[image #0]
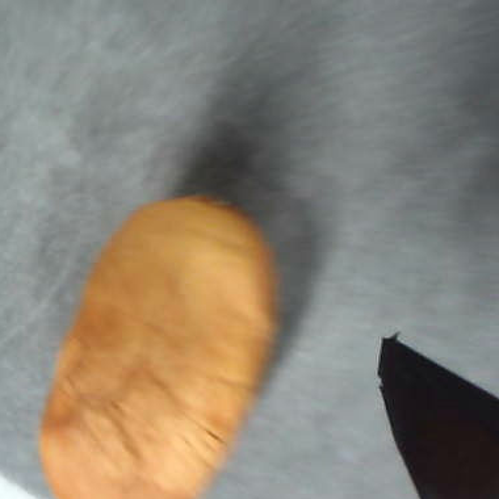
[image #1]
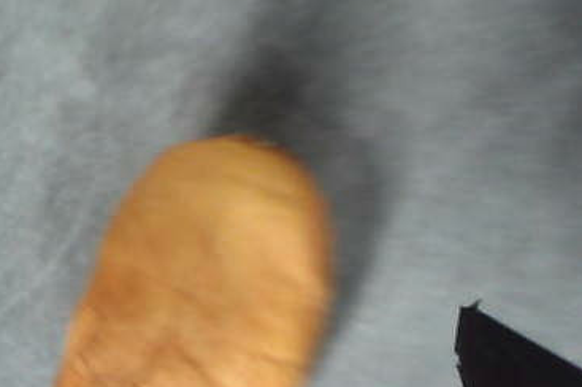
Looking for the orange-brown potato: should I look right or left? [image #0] left
